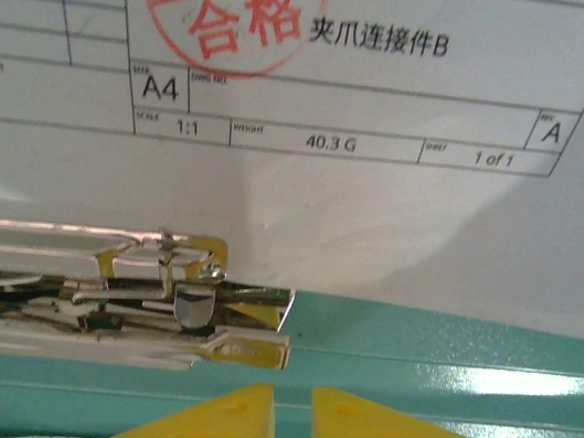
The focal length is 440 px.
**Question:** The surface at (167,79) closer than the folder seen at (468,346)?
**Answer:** yes

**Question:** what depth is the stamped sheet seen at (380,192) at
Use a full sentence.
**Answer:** Seen from the camera, the stamped sheet seen at (380,192) lies at a depth of 0.08 m.

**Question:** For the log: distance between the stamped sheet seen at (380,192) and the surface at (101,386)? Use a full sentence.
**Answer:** Measured point to point, the stamped sheet seen at (380,192) and the surface at (101,386) are 0.08 m apart.

